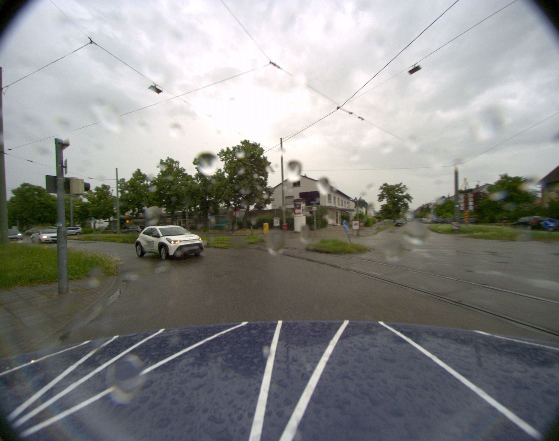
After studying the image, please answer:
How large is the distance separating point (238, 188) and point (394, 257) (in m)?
20.7

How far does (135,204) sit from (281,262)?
41770mm

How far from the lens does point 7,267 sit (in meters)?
6.75

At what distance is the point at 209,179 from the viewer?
28997mm

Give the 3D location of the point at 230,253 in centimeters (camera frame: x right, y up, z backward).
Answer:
(-262, -164, -1028)

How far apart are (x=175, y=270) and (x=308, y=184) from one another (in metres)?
27.8

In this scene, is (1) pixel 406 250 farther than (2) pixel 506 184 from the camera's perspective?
No

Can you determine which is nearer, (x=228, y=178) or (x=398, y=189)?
(x=228, y=178)

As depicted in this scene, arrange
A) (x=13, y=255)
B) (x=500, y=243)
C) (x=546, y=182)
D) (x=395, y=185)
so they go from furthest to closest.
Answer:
(x=395, y=185), (x=546, y=182), (x=500, y=243), (x=13, y=255)

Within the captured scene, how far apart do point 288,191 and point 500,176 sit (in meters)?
39.6

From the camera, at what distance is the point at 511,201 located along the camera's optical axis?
34.4 meters

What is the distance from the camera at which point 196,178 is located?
29440 millimetres

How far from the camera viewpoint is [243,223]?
109 feet

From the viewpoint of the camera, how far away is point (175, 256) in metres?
8.26

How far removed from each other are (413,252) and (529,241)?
9.26 meters

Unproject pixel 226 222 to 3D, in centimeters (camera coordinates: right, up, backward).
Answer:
(-1015, 11, -3657)

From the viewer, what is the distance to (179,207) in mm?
32646

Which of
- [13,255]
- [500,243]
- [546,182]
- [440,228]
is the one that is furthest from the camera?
[546,182]

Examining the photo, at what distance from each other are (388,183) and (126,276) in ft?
217

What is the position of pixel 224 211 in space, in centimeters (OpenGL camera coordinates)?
(-1017, 195, -3570)

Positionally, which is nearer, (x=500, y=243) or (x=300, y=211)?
(x=500, y=243)

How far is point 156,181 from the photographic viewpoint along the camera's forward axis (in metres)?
34.0

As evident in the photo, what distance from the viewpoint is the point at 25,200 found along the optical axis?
50.0 m
